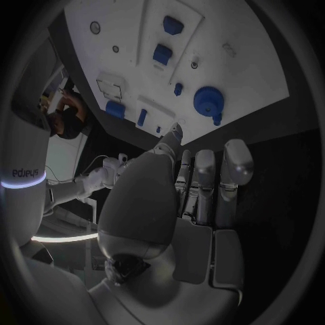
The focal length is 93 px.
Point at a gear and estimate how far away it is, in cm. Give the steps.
Position in the image: (206, 101)
Edges: (206, 117), (211, 86)
Size in the image = √((211 - 206)² + (117 - 86)²) = 31 px
Actual size ≈ 5.3 cm
Distance = focal length × actual size / size in the image = 93 × 5.3 / 31 = 15.9 cm
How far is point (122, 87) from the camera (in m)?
0.178
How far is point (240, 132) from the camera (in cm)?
19.6
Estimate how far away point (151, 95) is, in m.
0.197
